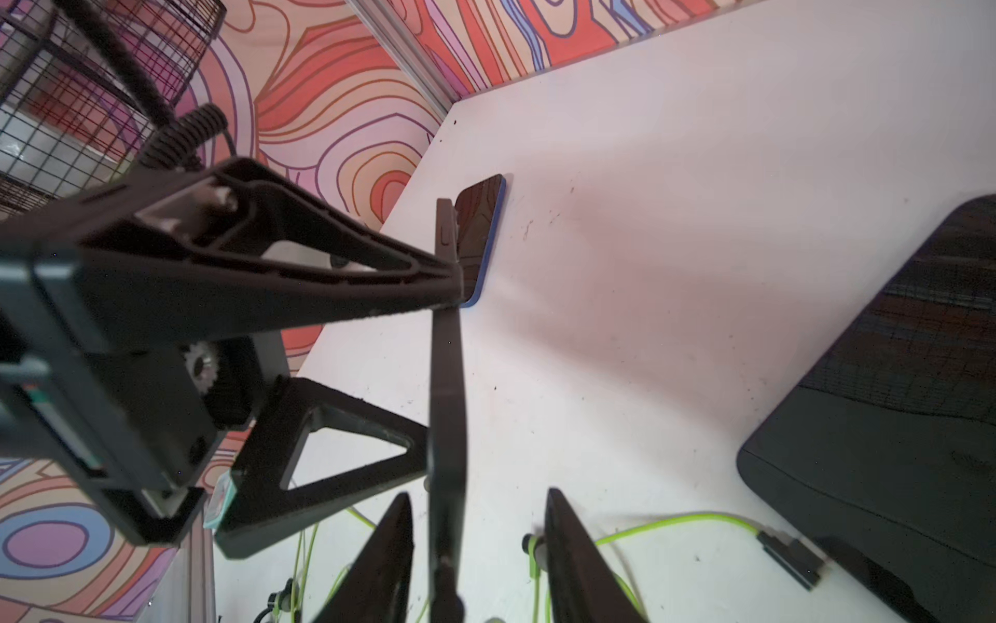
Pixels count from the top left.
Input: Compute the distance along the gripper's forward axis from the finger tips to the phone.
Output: 339 mm
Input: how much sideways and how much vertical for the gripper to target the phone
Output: 6 mm to the left, 17 mm up
